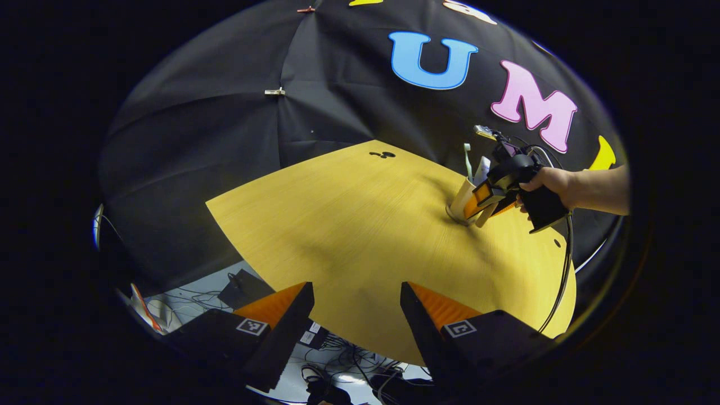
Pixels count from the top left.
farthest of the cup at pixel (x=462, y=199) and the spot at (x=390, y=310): the cup at pixel (x=462, y=199)
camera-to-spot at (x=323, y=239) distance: 0.30m
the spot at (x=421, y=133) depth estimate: 0.67m
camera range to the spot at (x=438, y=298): 0.11m
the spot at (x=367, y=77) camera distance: 0.57m
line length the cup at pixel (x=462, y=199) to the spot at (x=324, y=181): 0.35m
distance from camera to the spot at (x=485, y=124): 0.48m
